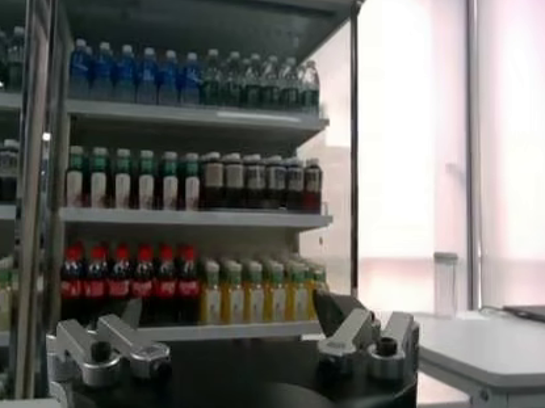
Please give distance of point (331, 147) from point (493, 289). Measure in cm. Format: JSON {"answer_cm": 117}
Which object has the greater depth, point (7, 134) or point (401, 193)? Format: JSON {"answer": "point (401, 193)"}
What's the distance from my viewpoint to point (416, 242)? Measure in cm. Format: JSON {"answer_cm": 225}
